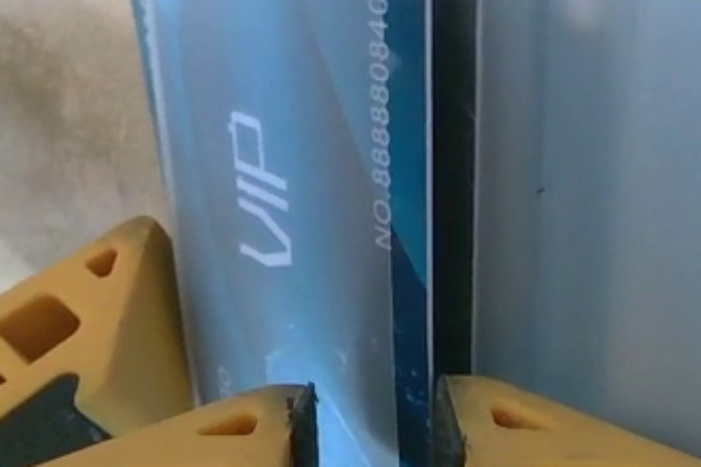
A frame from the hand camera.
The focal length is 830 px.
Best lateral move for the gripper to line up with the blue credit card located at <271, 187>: left.
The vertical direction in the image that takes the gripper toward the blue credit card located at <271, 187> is up.
